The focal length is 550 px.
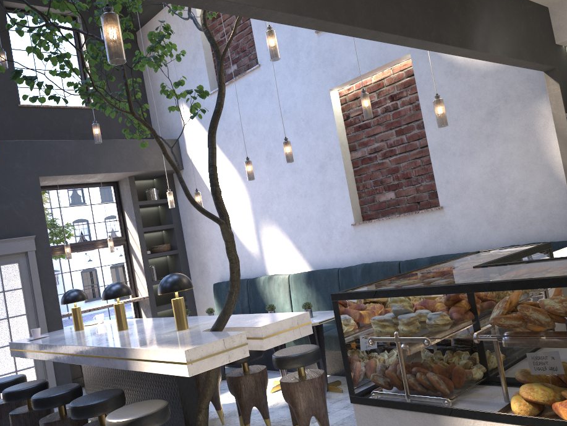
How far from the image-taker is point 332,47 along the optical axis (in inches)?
248

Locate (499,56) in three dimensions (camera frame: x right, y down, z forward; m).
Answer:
(1.44, -1.04, 3.63)

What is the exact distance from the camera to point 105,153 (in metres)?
8.06

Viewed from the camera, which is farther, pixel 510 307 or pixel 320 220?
pixel 320 220

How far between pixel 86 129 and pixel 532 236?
677 centimetres

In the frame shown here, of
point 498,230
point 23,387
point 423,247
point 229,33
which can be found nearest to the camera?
point 23,387

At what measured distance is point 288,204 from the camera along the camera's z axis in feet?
23.4

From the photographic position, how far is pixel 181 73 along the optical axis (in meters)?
8.67

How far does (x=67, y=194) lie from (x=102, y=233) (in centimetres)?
79

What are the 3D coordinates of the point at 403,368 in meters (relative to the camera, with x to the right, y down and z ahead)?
(0.44, 0.57, 2.02)

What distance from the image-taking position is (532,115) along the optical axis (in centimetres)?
471

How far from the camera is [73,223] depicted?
27.5 feet

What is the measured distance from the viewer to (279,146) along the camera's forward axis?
7143mm

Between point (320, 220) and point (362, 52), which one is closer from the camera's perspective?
point (362, 52)

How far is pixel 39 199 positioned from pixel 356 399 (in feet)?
20.7

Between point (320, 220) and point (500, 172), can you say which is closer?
point (500, 172)

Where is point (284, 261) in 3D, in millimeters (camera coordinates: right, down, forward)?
(9, 647, 7303)

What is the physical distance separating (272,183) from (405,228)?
7.11 ft

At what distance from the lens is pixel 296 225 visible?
706 centimetres

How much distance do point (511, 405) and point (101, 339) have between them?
3.48 metres

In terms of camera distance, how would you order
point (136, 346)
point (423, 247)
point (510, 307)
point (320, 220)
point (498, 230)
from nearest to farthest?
point (510, 307) < point (136, 346) < point (498, 230) < point (423, 247) < point (320, 220)

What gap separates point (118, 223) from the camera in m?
8.83

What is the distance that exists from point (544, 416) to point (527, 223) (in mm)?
3517
